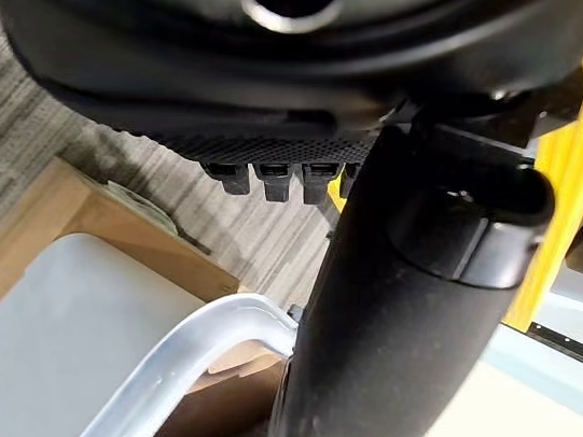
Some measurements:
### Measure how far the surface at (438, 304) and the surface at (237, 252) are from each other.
About 82.2 centimeters, straight-line.

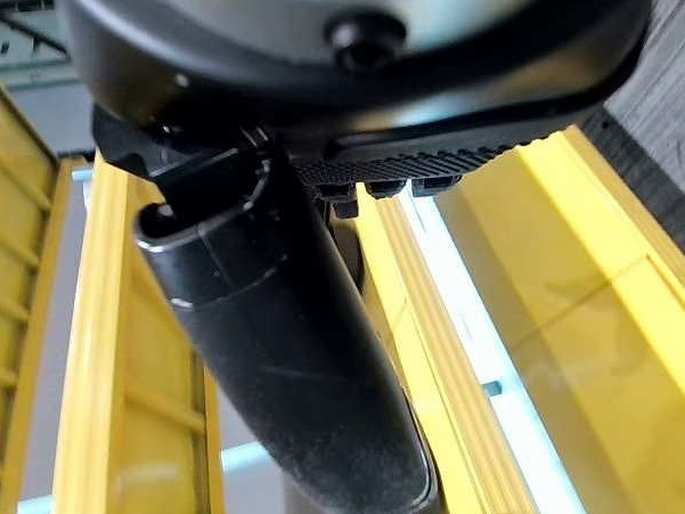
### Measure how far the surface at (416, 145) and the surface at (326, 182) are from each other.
About 2.6 centimeters, straight-line.

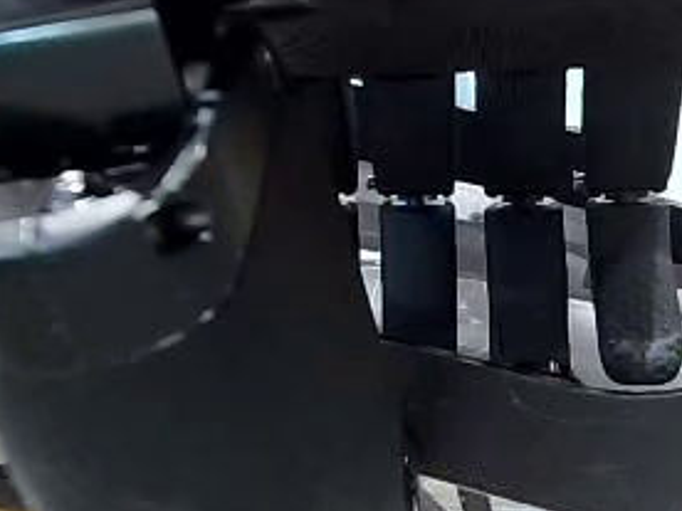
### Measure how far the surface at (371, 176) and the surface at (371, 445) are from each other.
About 4.7 centimeters, straight-line.

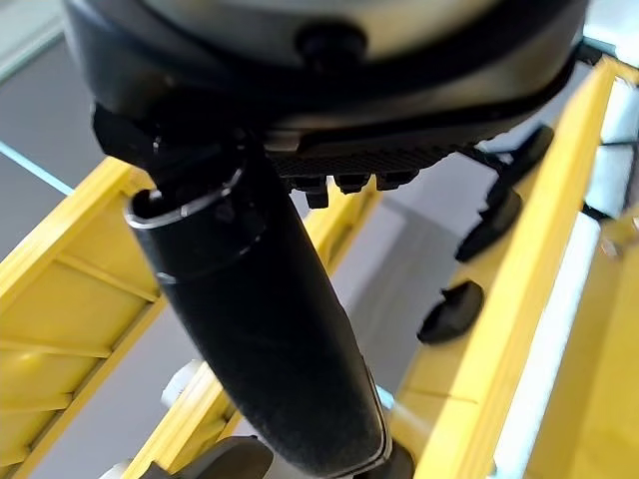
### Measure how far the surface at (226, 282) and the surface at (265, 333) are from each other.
About 1.5 centimeters, straight-line.

